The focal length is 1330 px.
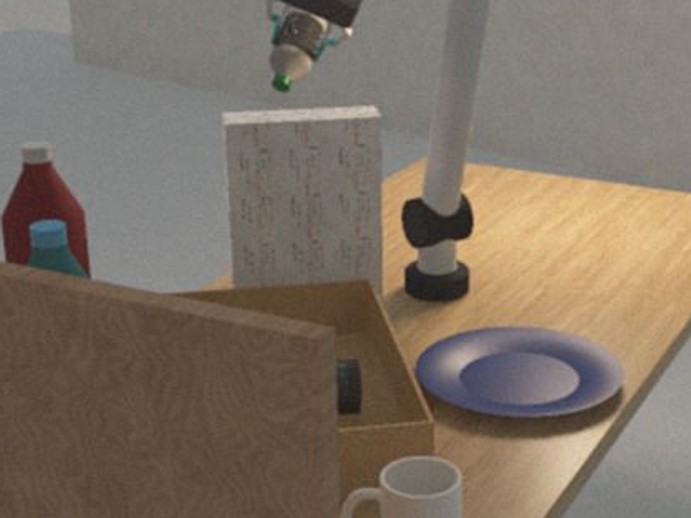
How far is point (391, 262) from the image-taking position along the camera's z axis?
196.4cm

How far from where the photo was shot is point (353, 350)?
167.0 cm

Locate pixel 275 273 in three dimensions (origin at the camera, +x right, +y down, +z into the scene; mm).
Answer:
(-87, 19, 1690)

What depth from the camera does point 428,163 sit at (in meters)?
1.759

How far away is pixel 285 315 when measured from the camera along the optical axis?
1.697 meters

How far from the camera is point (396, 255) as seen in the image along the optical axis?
1.990 m

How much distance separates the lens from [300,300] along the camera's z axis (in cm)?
169.3

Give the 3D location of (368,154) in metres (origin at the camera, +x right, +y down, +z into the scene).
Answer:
(0.029, -0.129, 1.652)

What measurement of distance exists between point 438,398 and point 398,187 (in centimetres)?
80.9

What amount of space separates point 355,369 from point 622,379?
1.081 feet

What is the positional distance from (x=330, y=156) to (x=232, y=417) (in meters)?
0.831

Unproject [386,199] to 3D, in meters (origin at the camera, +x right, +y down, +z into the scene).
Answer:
(0.070, -0.100, 2.243)

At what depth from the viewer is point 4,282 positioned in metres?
0.907

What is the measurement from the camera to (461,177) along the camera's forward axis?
176.6 cm

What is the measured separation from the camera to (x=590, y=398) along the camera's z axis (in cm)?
150.6
